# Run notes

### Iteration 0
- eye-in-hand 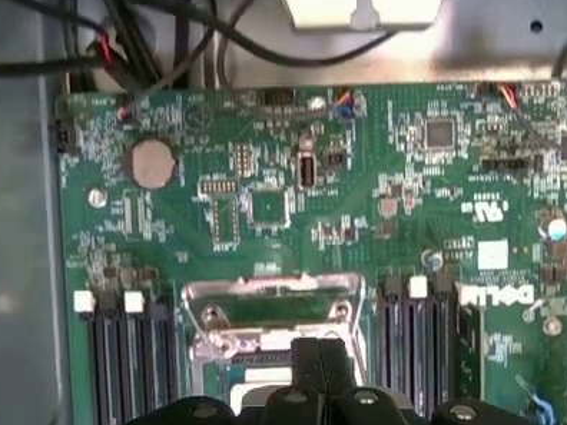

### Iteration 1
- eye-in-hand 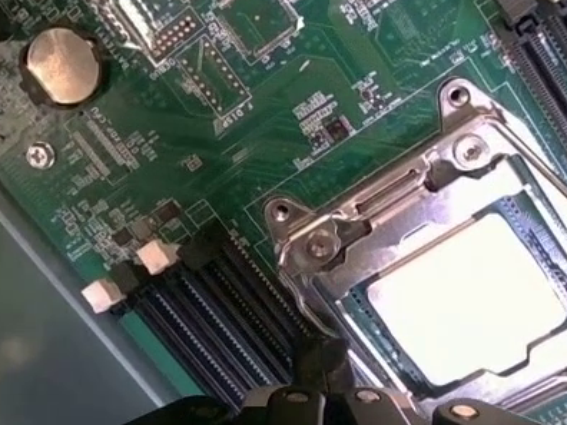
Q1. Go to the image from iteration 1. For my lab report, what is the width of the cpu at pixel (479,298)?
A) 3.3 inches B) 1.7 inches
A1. B) 1.7 inches

